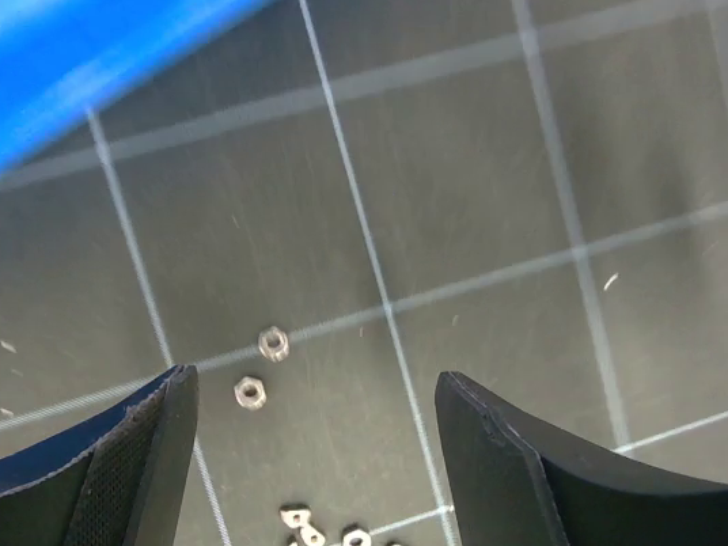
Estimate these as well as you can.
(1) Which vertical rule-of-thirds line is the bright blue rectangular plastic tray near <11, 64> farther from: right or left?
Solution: right
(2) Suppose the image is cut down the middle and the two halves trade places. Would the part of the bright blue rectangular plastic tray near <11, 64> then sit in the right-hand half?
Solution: yes
